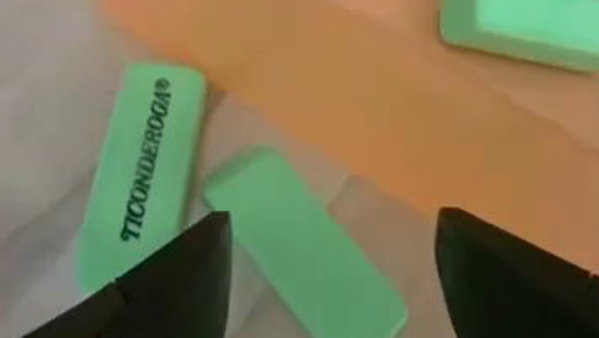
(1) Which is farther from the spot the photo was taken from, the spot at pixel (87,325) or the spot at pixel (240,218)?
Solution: The spot at pixel (240,218)
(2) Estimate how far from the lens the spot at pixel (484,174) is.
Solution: 15.9 cm
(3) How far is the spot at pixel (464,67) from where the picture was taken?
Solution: 17.1 cm
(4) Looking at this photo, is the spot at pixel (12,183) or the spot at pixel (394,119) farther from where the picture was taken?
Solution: The spot at pixel (394,119)
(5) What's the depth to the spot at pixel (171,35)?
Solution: 16.0 cm
